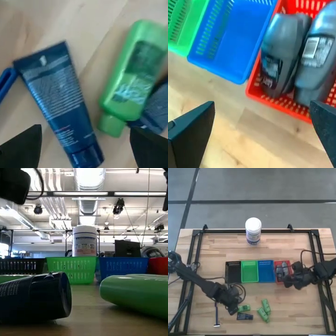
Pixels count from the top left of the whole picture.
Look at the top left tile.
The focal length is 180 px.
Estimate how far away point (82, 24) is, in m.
0.152
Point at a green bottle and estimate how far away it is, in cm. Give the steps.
Position in the image: (135, 83)
Edge pixels: (108, 134), (157, 23)
Size in the image = sqrt((157 - 108)**2 + (134 - 23)**2) = 121 px
Physical size ~ 9.8 cm
Depth = focal length * physical size / size in the image = 180 * 9.8 / 121 = 14.6 cm
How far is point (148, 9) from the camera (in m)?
0.166
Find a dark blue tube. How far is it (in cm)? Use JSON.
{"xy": [60, 105], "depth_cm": 13.7}
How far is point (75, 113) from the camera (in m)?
0.138
